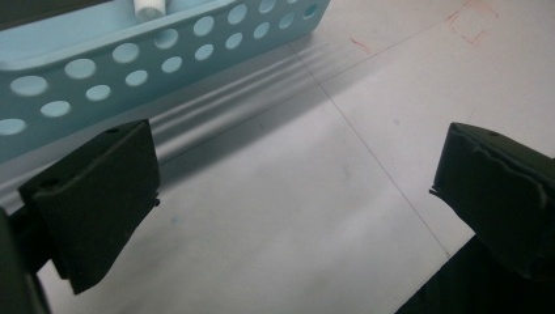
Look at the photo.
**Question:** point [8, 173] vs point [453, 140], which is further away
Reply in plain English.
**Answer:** Checking point [8, 173] against point [453, 140], the farther from the camera turns out to be point [8, 173].

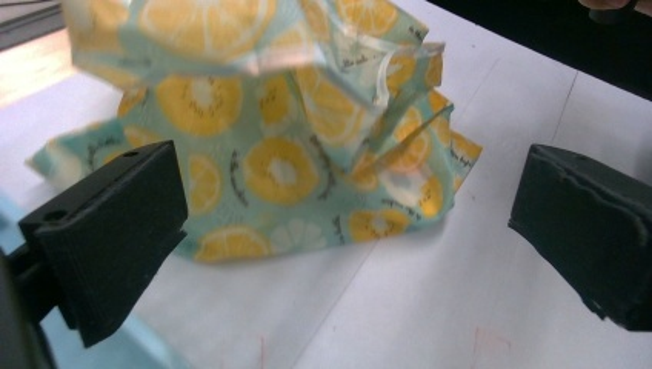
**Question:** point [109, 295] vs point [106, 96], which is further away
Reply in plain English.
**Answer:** Checking point [109, 295] against point [106, 96], the farther from the camera turns out to be point [106, 96].

